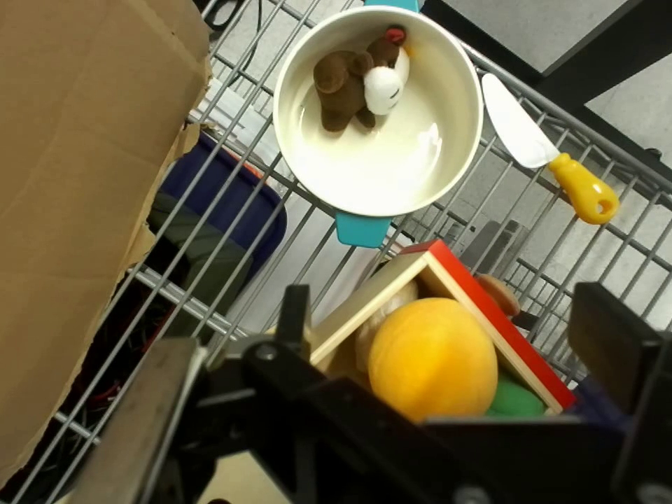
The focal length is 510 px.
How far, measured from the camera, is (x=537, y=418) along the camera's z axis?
9.8 cm

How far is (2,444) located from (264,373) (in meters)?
0.311

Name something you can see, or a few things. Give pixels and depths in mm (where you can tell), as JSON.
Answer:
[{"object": "cream bowl", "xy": [380, 169], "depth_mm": 354}, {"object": "yellow round plush toy", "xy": [434, 358]}, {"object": "cardboard box", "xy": [30, 174], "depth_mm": 257}, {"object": "yellow-handled knife", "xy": [581, 186], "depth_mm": 347}, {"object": "wooden open drawer toy", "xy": [500, 321], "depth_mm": 321}]

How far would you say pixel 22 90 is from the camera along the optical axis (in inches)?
9.06

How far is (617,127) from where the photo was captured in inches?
42.27

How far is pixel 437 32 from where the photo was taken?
0.316 m

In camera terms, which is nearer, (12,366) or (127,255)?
(12,366)

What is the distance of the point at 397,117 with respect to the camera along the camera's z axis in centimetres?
34.9

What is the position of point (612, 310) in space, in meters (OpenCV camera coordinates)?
(0.076, 0.016, 0.139)

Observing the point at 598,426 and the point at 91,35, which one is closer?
the point at 598,426

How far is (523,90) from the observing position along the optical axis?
0.360 m

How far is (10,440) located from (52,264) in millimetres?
130

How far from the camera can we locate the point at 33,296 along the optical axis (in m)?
0.299

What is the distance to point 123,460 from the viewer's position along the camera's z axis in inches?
3.42

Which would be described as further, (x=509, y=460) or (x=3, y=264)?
(x=3, y=264)

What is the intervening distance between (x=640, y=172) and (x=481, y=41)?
0.728m

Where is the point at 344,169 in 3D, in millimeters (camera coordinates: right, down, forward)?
(6, -57, 355)

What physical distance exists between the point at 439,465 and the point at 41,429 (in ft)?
1.237
